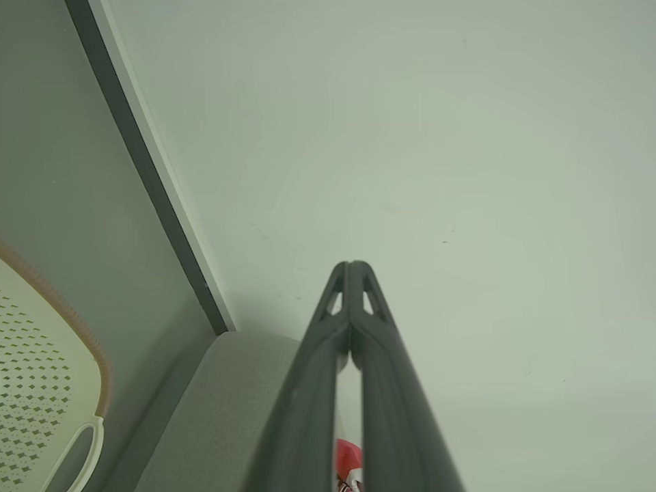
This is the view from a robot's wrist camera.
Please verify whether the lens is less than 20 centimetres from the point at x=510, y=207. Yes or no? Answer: no
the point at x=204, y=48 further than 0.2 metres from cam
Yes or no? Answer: yes
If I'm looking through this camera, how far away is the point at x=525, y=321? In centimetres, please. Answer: 45.1
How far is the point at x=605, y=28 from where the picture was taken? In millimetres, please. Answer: 291
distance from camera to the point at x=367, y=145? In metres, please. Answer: 0.404
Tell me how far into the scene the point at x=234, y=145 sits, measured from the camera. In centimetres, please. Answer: 45.6
